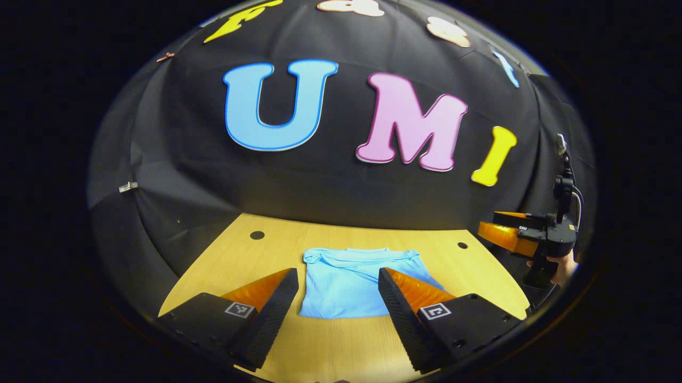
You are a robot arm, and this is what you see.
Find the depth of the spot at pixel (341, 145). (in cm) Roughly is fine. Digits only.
45
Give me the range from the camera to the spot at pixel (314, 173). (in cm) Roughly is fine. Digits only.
51
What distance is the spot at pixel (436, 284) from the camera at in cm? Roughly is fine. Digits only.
38
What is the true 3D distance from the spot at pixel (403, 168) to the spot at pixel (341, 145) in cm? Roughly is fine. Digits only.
20
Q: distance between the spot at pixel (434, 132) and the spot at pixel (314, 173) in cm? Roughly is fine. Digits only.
39
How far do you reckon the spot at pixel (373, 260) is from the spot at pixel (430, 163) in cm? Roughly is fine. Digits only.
39
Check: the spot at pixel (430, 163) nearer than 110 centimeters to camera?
yep
